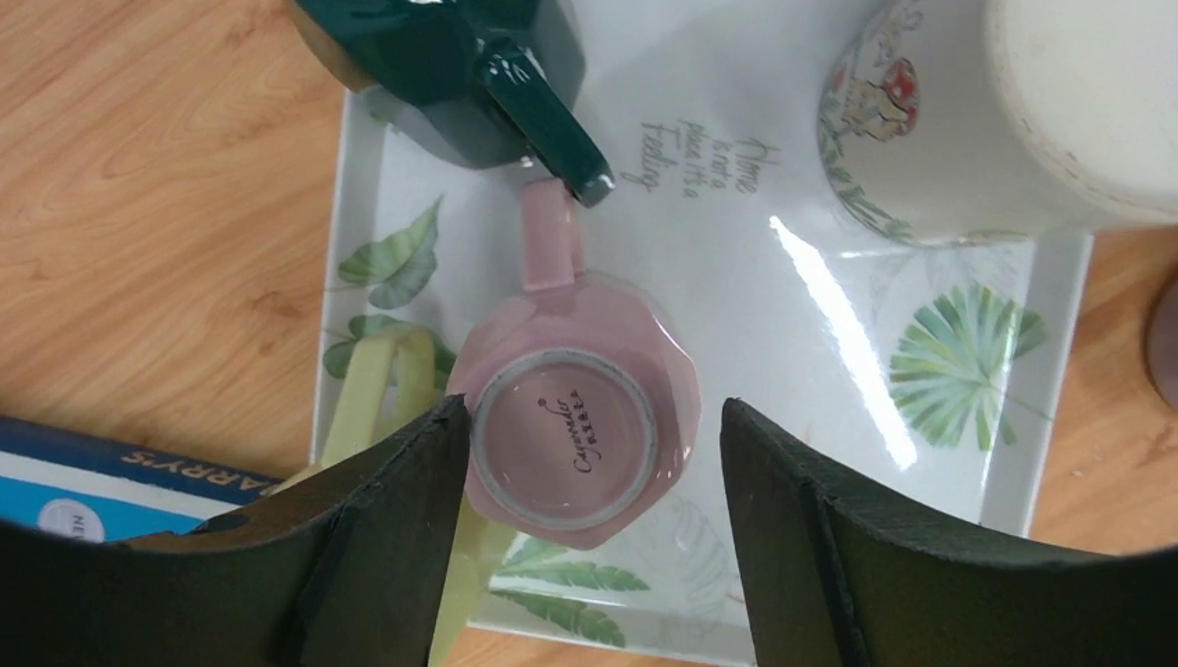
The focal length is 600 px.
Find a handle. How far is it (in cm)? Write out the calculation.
Pixel: (513, 82)
Edge pixels: (526, 137), (565, 108)
Size in pixels = √((565 - 526)² + (137 - 108)²) = 49 px
True size ≈ 1.5 cm
Depth = focal length · true size / size in pixels = 600 · 1.5 / 49 = 18.4 cm
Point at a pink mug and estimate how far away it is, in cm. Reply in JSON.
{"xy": [574, 371], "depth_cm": 14.5}
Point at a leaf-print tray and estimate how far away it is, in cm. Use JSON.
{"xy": [889, 343], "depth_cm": 25.9}
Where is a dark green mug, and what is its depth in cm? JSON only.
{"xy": [473, 61], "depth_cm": 16.7}
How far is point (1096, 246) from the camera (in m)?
0.259
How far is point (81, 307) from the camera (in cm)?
27.4
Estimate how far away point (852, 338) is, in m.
0.259
